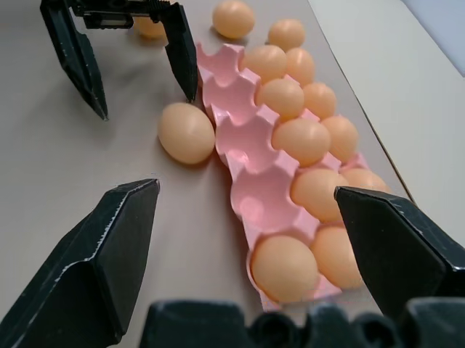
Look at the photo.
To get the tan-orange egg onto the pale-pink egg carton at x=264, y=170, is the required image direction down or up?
up
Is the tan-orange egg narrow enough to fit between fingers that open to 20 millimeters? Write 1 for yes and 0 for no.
0
